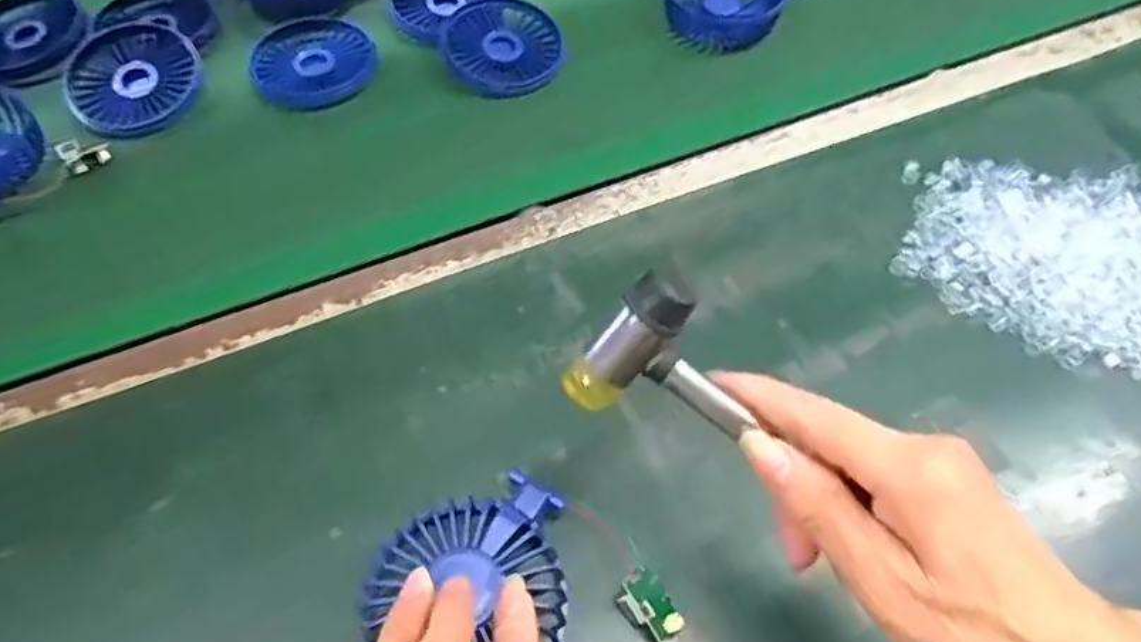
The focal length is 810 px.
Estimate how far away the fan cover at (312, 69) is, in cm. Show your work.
Opposite edges: (248, 64), (378, 64)
Real size ~ 9.4 cm
Apparent size = 378 - 248 = 130 px
Distance from the camera = focal length * real size / apparent size = 810 * 9.4 / 130 = 58.6 cm
